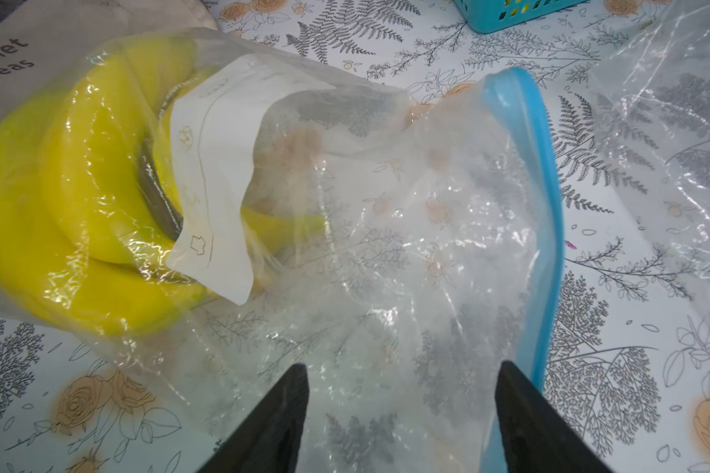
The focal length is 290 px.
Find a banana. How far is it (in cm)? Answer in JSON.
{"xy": [104, 122], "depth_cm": 15.4}
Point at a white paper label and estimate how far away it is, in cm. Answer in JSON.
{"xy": [217, 115], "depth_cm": 14.3}
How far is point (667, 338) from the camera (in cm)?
16.7
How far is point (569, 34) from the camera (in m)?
0.261
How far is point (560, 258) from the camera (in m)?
0.188
